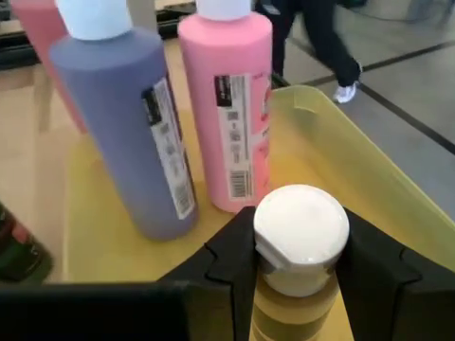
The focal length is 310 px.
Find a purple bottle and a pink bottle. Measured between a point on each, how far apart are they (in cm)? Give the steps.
Purple bottle: pixel (109, 57), depth ≈ 13.0 cm
Pink bottle: pixel (225, 33), depth ≈ 14.8 cm
Offset across the image ≈ 5.0 cm
Depth offset = 14.8 − 13.0 = 1.8 cm
Distance = √(offset across the image² + depth offset²) = √(5.0² + 1.8²) = 5.3 cm
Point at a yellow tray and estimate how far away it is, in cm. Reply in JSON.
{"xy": [325, 156], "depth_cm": 26.4}
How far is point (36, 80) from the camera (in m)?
0.38
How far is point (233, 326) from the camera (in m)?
0.07
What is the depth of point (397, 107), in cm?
180.9
